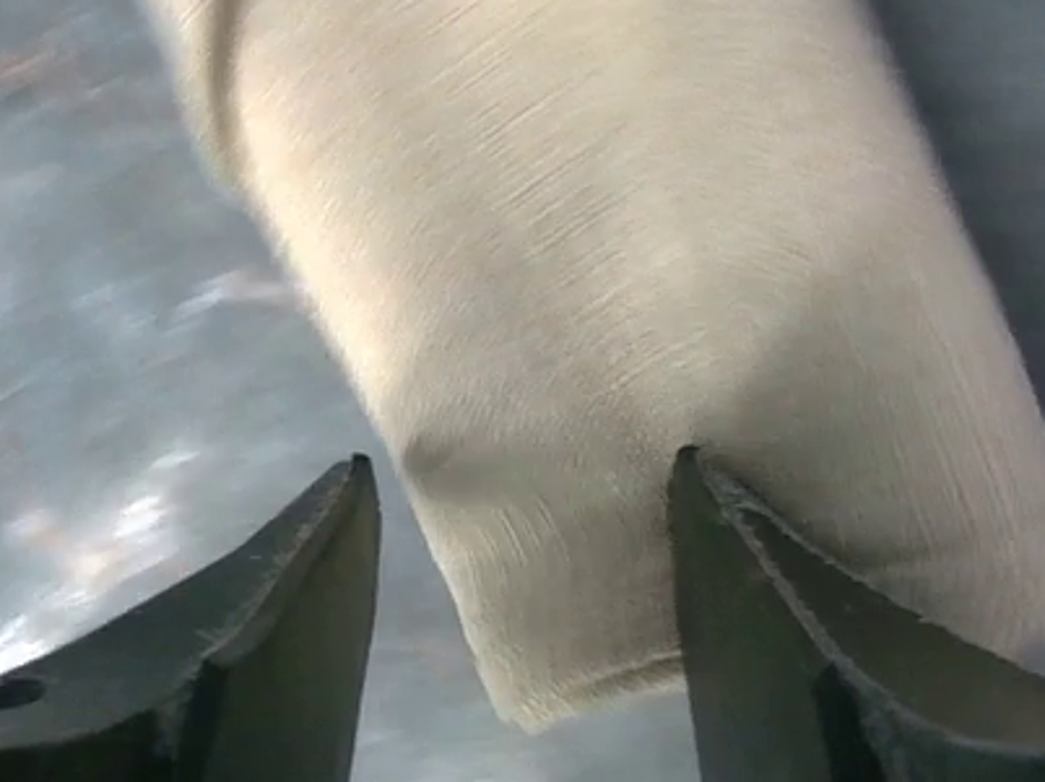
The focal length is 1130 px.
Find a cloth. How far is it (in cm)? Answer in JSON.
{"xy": [554, 120], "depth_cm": 14.2}
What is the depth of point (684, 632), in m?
0.15
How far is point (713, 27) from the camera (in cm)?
13.4
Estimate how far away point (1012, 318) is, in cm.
13.9
